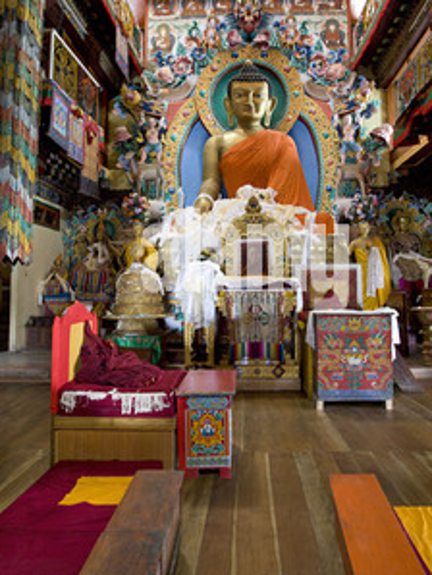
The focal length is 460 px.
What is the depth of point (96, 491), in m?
1.856
